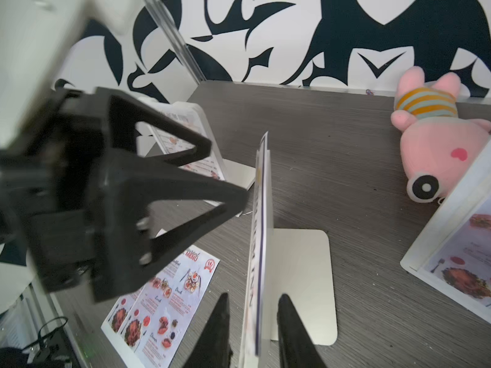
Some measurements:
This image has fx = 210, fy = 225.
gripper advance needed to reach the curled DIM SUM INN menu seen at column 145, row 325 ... 16.7cm
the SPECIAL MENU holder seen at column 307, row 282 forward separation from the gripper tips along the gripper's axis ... 15.7cm
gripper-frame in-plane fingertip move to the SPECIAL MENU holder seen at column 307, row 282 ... Right by 6.9cm and down by 17.6cm
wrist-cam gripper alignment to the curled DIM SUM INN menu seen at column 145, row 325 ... Left by 21.2cm and down by 29.5cm
